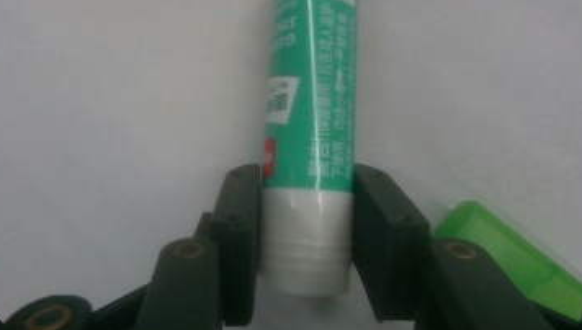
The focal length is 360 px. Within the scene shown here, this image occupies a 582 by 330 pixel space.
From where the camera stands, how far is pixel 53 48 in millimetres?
113

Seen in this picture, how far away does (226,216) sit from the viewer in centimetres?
6.7

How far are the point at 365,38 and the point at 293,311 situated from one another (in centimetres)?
9.1

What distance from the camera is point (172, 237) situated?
0.109m

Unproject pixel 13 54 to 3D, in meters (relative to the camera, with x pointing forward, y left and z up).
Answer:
(0.112, 0.092, 0.037)

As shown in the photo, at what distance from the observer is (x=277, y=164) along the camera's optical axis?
0.077 m

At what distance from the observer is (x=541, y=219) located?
0.116 metres

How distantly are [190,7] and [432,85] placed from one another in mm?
85

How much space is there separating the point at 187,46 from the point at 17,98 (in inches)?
2.29

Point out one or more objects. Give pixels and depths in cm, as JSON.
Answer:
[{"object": "green case", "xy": [514, 257], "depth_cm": 9.8}]

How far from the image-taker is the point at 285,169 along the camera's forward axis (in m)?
0.076

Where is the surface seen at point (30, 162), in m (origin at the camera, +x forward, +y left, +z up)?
(0.109, 0.084, 0.001)

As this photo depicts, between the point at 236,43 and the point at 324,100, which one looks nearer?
the point at 324,100

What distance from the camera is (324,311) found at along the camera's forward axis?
109 millimetres

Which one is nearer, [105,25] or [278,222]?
[278,222]

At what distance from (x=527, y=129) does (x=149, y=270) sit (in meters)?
0.128

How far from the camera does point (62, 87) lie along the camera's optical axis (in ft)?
0.367

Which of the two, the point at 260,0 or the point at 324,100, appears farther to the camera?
the point at 260,0
